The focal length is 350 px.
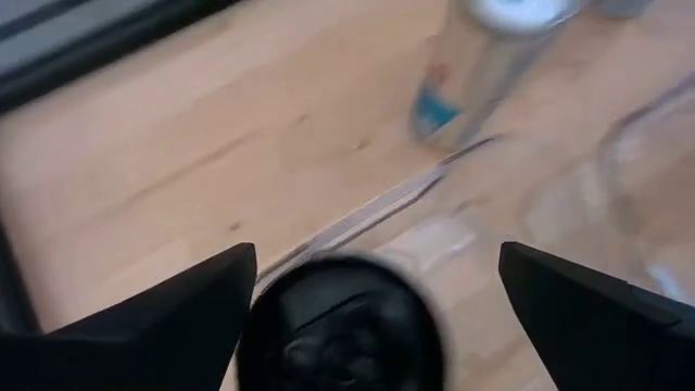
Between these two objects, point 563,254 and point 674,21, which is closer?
point 563,254

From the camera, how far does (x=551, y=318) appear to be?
8.4 cm

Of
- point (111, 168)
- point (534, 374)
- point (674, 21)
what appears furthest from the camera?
point (674, 21)

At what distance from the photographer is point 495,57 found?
0.525 ft

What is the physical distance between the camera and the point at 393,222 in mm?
264

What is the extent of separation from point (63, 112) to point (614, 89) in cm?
45.4

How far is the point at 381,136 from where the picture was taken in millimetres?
279

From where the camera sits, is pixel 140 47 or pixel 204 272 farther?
pixel 140 47

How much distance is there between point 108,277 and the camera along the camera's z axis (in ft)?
0.83

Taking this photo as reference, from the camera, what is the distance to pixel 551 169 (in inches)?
10.77

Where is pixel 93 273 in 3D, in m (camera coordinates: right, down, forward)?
(-0.187, 0.053, 0.254)

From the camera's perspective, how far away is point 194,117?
0.28m

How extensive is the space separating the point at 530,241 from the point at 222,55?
0.29 m

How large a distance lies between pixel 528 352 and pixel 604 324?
206 mm

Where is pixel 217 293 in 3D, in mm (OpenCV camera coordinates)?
(-30, 21, 80)

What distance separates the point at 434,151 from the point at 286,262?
14.2 centimetres

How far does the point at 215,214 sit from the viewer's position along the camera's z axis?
26.4cm

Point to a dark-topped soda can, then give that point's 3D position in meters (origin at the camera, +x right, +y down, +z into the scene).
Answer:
(342, 330), at (-0.005, 0.090, 0.242)
